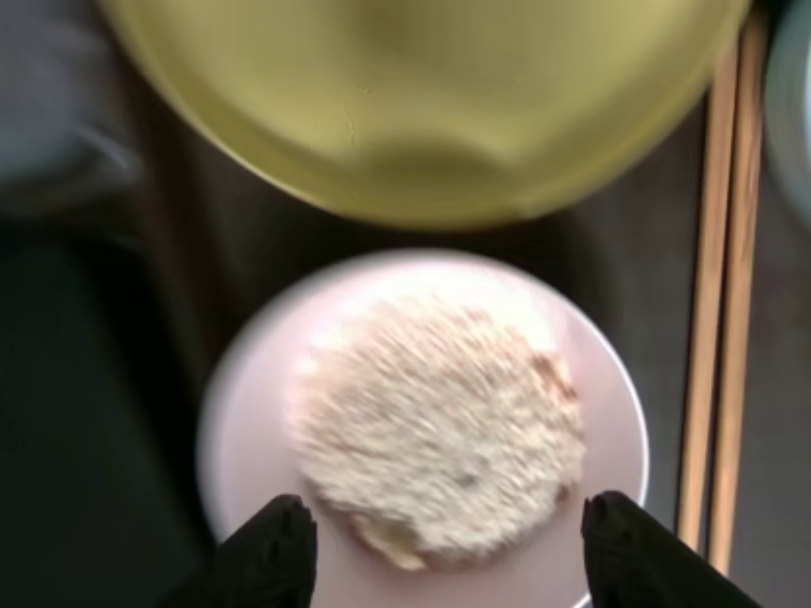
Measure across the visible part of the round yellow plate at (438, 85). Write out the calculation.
Real span ≈ 15.5 cm
Edges: (159, 88), (702, 88)
Span in pixels = 702 - 159 = 543 px
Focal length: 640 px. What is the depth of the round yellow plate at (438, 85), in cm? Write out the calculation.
Depth = focal length * real span / span in pixels = 640 * 15.5 / 543 = 18.3 cm
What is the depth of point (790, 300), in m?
0.213
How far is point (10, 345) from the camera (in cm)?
21.4
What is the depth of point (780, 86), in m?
0.179
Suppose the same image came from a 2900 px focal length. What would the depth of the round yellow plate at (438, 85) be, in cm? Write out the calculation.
Depth = focal length * real span / span in pixels = 2900 * 15.5 / 543 = 82.8 cm
